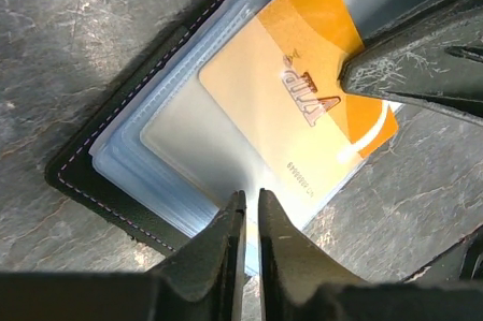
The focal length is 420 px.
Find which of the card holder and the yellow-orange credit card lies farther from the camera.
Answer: Of the card holder and the yellow-orange credit card, the one sitting further away is the yellow-orange credit card.
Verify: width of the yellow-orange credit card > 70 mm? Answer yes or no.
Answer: No.
